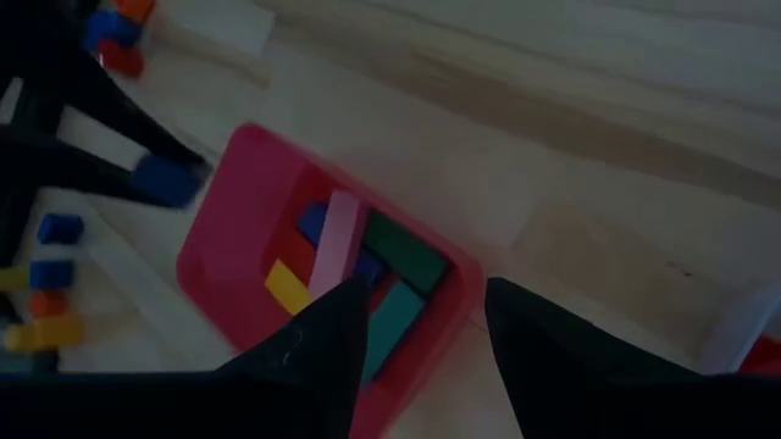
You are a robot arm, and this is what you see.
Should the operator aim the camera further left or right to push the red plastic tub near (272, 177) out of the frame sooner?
Right.

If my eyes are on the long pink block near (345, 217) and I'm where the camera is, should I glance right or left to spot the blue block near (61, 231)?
Left.

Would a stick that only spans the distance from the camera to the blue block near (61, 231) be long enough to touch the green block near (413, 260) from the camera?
Yes.

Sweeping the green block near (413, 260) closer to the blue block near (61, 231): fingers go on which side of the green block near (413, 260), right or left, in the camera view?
Right.

